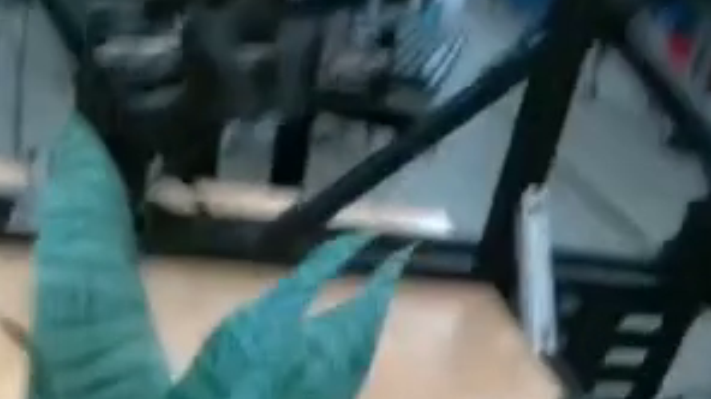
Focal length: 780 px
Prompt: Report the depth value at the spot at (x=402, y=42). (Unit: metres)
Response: It's 0.498 m away.

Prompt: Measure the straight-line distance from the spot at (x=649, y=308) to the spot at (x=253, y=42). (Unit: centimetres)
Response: roughly 53.6 cm

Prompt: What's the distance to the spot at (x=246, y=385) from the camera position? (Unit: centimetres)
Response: About 24.3 cm from the camera.

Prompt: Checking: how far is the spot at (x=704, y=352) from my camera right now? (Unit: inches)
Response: 96.1 in from the camera.

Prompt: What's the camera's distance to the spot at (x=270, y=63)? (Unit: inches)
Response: 18.2 in.

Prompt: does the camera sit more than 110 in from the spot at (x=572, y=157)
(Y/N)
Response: Y

